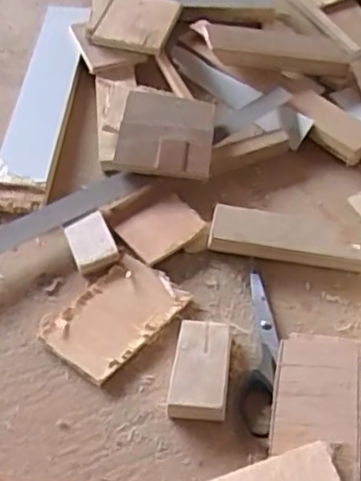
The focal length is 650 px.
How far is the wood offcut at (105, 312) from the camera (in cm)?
49.3
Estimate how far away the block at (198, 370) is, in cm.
46.4
